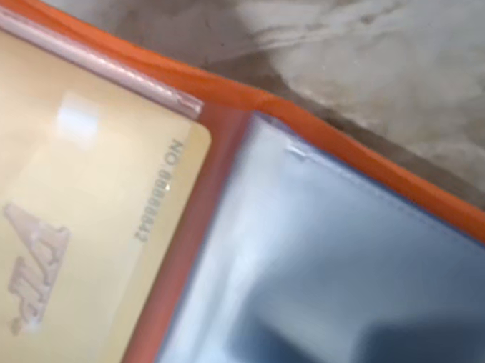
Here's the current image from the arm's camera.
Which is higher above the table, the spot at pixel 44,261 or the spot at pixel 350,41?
The spot at pixel 44,261
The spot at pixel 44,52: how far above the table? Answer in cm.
~3.4 cm
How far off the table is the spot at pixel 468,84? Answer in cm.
~0.0 cm
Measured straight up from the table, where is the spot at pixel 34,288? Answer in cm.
~3.0 cm
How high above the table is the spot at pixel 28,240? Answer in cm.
~3.2 cm
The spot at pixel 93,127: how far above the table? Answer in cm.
~2.9 cm
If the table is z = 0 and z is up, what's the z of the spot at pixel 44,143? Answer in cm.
~3.3 cm
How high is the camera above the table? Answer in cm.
~10.4 cm
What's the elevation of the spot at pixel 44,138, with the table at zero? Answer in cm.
~3.3 cm
